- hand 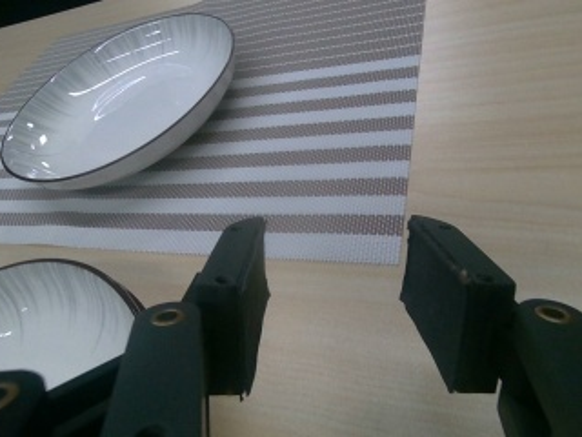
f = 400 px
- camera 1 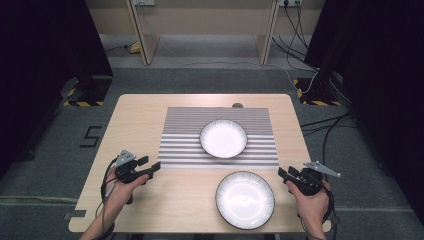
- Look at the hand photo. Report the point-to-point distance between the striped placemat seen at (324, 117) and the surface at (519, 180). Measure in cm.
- 11.6 centimeters
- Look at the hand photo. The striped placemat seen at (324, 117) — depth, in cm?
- 24.4 centimeters
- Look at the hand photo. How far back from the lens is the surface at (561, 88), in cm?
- 20.0 centimeters
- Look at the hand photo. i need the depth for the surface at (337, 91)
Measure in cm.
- 25.6 centimeters
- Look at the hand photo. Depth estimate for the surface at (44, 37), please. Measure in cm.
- 52.1 centimeters
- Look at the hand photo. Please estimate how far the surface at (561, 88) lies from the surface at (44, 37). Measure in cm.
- 58.8 centimeters
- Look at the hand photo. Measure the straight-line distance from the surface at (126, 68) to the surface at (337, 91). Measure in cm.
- 20.0 centimeters
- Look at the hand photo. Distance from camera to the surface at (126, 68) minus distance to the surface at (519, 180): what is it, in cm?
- 16.9 centimeters
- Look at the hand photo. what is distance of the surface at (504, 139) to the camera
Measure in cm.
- 19.2 centimeters
